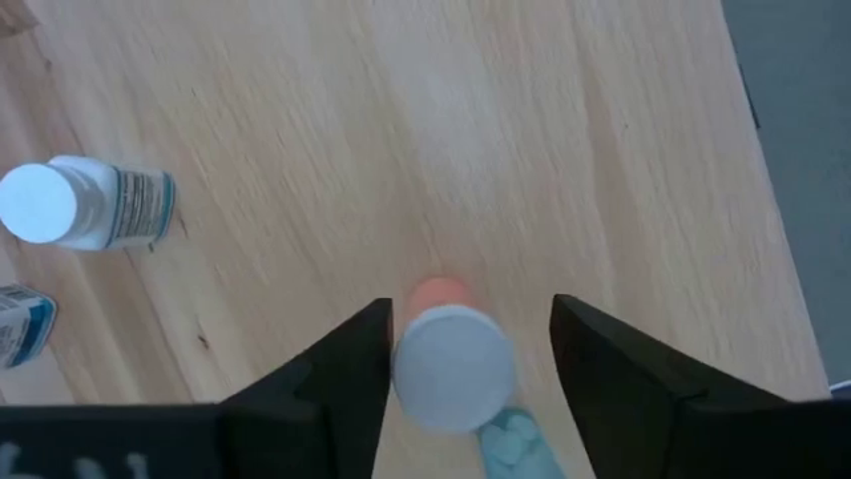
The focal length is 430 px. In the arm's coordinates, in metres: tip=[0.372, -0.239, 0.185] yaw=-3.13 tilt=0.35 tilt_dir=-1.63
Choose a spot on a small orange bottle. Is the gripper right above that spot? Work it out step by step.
Small orange bottle: pixel (451, 358)
Going straight down, the gripper lands at: (473, 315)
Error right in the picture ≈ -0.006 m
Error up in the picture ≈ -0.012 m
Picture right, in the arm's axes = (cos(yaw), sin(yaw)) = (cos(-3.13), sin(-3.13)) = (-1.000, -0.012)
Picture up, in the arm's axes = (-sin(yaw), cos(yaw)) = (0.012, -1.000)
Move = error right · picture right + error up · picture up = -0.006 · (-1.000, -0.012) + (-0.012) · (0.012, -1.000) = (0.006, 0.012) m
Goal = tip + move = (0.372, -0.239) + (0.006, 0.012) = (0.378, -0.227) m
Length of the move = √(0.006² + 0.012²) = 0.013 m
Lined up (within 0.02 m)? 0.013 < 0.02, so yes
